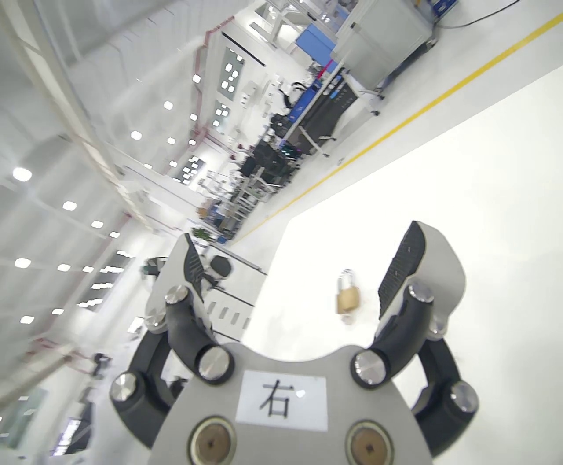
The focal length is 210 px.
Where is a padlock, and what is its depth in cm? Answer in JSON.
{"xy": [349, 294], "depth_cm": 33.2}
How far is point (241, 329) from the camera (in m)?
2.180
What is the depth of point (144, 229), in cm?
556.1
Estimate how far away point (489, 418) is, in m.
0.139
